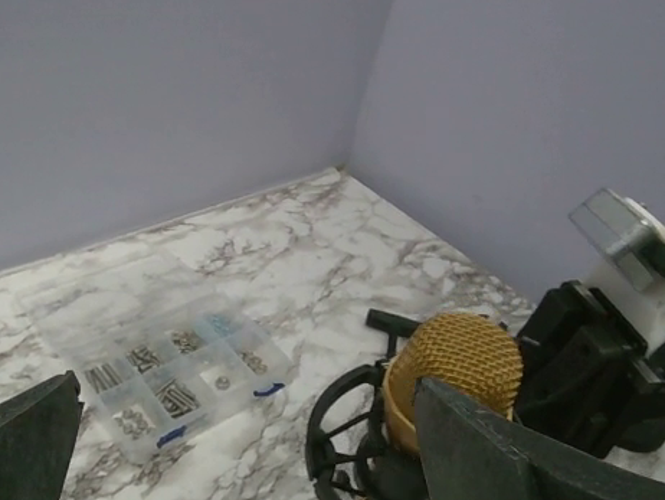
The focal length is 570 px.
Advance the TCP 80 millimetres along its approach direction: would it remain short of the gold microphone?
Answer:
nope
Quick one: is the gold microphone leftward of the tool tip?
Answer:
nope
